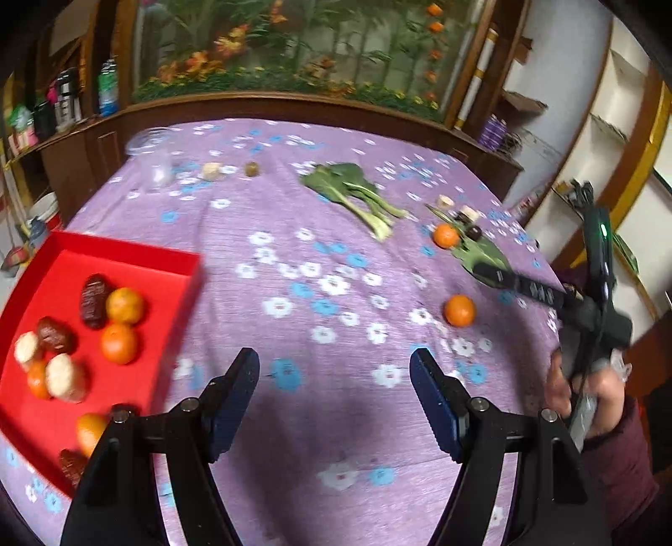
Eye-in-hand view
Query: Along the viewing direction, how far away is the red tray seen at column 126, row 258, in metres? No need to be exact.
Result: Close to 0.20 m.
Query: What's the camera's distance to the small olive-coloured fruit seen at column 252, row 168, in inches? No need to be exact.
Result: Looks like 14 in.
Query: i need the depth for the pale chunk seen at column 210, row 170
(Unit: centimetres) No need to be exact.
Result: I'd estimate 33 cm.
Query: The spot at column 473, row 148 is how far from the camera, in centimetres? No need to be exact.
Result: About 121 cm from the camera.
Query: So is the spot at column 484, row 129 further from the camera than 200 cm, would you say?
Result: no
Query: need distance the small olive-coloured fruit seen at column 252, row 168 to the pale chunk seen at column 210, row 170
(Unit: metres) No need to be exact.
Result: It's about 0.07 m.
